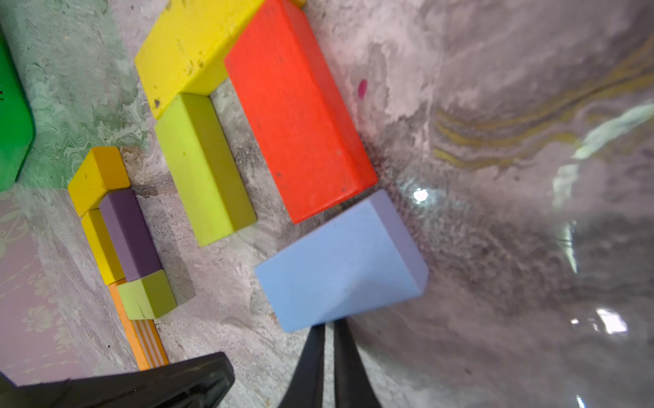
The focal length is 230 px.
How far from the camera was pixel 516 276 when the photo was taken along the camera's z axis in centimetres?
6.2

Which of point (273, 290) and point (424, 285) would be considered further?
point (273, 290)

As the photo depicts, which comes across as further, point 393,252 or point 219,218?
point 219,218

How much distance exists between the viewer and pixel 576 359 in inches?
2.34

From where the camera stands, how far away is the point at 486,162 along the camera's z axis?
60 millimetres

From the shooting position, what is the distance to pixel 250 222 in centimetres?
10.5

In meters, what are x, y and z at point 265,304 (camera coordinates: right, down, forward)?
(-0.032, 0.051, 0.121)

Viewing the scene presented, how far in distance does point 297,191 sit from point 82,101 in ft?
0.768

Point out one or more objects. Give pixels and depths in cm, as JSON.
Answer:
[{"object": "red block", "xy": [298, 113], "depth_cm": 6.9}, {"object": "yellow block", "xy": [190, 49], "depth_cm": 8.8}, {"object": "light blue block", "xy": [339, 262], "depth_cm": 7.2}, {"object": "lime block", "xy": [201, 165], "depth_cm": 9.9}]

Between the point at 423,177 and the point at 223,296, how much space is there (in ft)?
0.430

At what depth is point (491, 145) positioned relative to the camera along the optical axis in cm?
5.9

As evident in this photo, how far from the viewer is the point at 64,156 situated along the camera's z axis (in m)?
0.244

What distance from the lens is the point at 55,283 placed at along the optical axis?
0.429 m

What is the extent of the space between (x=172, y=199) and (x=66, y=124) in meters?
0.180

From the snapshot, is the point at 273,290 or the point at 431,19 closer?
the point at 431,19

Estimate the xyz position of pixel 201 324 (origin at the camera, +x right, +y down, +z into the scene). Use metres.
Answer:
(-0.089, 0.082, 0.163)

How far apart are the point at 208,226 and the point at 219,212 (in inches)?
0.49

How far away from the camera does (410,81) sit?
0.215ft
